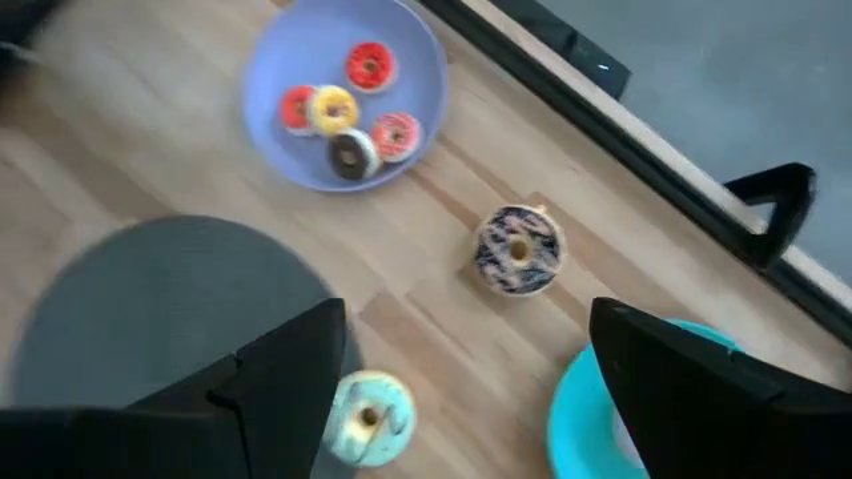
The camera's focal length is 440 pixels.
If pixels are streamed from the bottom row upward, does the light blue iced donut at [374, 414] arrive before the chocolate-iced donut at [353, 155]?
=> yes
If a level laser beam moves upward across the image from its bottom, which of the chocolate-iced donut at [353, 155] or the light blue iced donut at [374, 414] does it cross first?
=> the light blue iced donut
